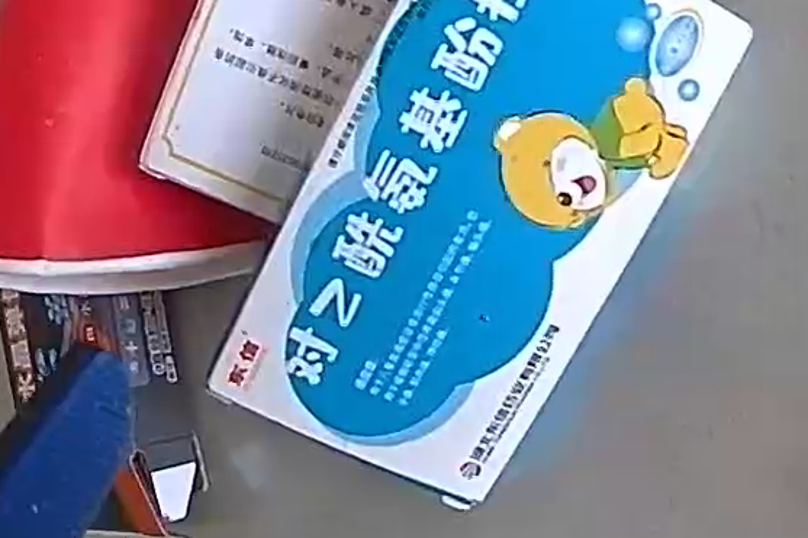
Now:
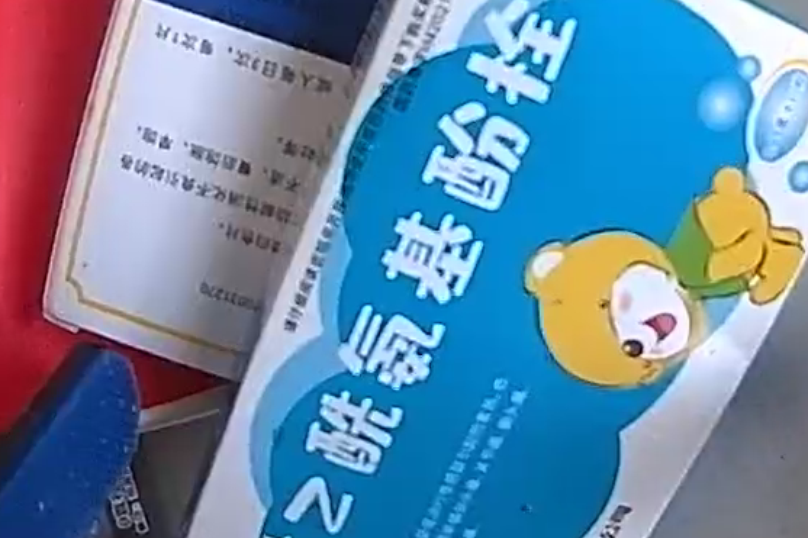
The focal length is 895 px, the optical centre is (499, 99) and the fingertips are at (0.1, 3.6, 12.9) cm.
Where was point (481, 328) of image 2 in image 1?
[462, 172]
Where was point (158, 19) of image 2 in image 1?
out of view
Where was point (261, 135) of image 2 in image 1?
[318, 42]
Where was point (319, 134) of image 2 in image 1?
[360, 43]
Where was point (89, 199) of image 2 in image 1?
[187, 81]
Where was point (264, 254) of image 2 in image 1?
[311, 127]
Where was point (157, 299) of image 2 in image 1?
[229, 156]
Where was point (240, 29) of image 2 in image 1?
out of view
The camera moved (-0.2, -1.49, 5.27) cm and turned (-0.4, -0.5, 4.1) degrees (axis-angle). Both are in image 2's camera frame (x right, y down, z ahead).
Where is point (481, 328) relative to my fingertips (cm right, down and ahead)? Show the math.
Same point in image 1: (462, 172)
Lens distortion: small
Corrected for the turn = (462, 172) rotated by (0.4, 0.5, -4.1) degrees = (475, 168)
Disparity in y = 168 - 328 = -160 px
Pixels from centre = 168 - 99 = 69 px
Depth = (focal length * move down - pixels from centre * move ahead) / disparity = (895 * (-1.49) - 69 * 5.27) / (-160) = (-1333.55 - 363.63) / (-160) = -1697.18 / (-160) = 10.6 cm
Right of the camera = (x - centre x) * depth / focal length = (481 - 499) * 10.6 / 895 = -0.2 cm
Down from the camera = (y - centre y) * depth / focal length = (328 - 99) * 10.6 / 895 = 2.7 cm
Offset = (right, down, depth) - fingertips = (-0.2, 2.7, 10.6) - (0.1, 3.6, 12.9) = (-0.3, -0.9, -2.3) cm
Would the fingertips close on that exact spot? maybe
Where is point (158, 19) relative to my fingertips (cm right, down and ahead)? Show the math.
Same point in image 1: out of view, so can't triangulate
Estimated depth ~ 11.4 cm
Right of the camera ~ -4.6 cm
Down from the camera ~ -1.1 cm
Offset = (right, down, depth) - fingertips = (-4.6, -1.1, 11.4) - (0.1, 3.6, 12.9) = (-4.7, -4.7, -1.5) cm
Would the fingertips close on that exact spot? no
